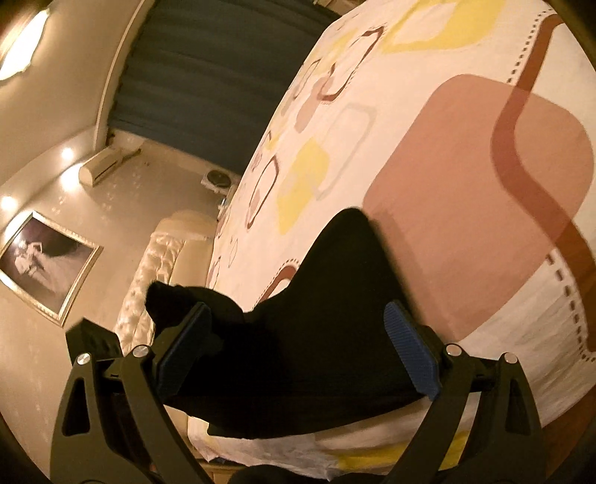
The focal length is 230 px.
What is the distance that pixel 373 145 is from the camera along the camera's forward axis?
0.799ft

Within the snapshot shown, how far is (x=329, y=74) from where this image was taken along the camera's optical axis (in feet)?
1.71

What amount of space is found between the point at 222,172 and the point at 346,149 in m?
2.99

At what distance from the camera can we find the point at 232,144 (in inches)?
112.53

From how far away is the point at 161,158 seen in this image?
9.643ft

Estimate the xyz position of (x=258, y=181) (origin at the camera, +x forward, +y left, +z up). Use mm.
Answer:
(904, 158, 239)

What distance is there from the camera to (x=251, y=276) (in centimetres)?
53.1

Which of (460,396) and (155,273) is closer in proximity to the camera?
(460,396)

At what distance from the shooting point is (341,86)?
1.330 ft

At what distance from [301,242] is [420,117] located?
24.0cm

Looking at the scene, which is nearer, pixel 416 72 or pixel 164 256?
pixel 416 72

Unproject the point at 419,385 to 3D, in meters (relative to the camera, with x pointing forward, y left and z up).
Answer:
(0.064, -0.046, -0.055)

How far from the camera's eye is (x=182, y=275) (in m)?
1.49

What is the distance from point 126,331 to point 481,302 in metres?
1.59

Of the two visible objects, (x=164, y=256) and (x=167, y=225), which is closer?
(x=164, y=256)

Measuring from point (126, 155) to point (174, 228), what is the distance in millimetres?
2049

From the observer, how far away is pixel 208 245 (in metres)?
1.78

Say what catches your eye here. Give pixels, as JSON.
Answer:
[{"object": "pants", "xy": [328, 335]}]
